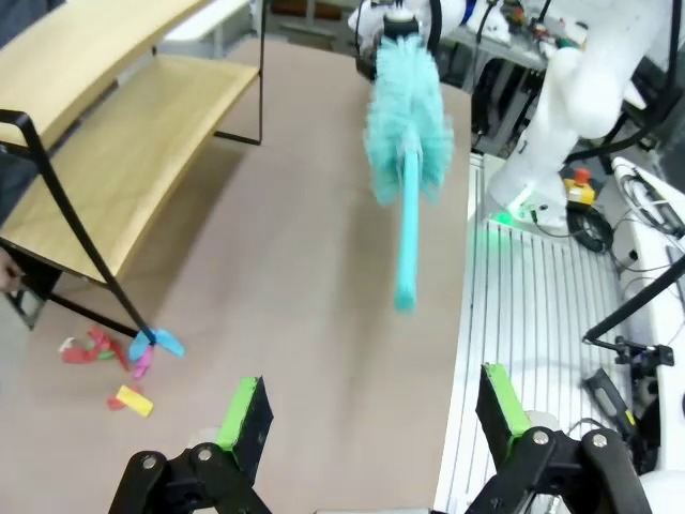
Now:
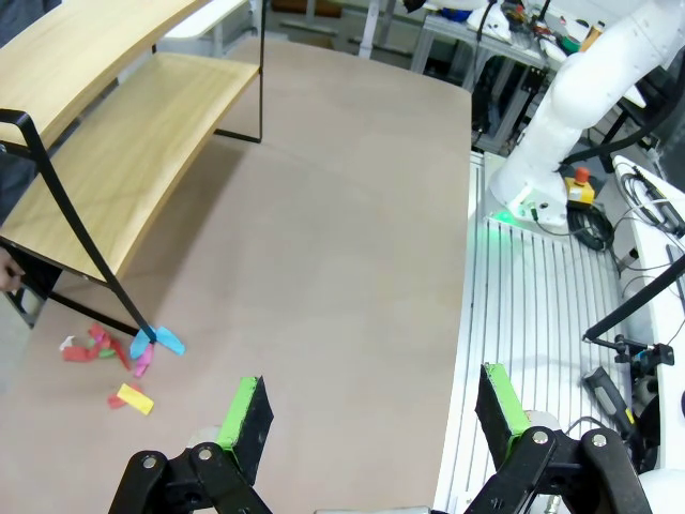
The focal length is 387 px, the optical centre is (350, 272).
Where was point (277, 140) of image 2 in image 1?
[277, 142]
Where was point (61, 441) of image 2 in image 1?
[61, 442]
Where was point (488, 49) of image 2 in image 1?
[488, 52]
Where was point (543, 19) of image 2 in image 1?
[542, 22]
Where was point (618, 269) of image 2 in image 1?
[617, 270]
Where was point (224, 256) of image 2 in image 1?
[223, 258]
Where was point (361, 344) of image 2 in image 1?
[360, 345]
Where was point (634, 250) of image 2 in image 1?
[633, 251]
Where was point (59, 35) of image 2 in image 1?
[59, 37]
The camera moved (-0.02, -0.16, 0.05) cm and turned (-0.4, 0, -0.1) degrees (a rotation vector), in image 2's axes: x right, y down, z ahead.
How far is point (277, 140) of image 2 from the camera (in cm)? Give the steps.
Same point in image 1: (277, 142)
Lens distortion: small
Corrected for the turn = (277, 142) rotated by (0.4, 0, 0.1) degrees = (277, 139)
Disparity in y = 139 - 140 = -1 px, too small to triangulate
Estimated depth ≈ 68.5 cm
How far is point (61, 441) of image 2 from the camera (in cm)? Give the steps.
Same point in image 1: (61, 442)
Lens distortion: too large to triangulate
Estimated depth ≈ 36.5 cm
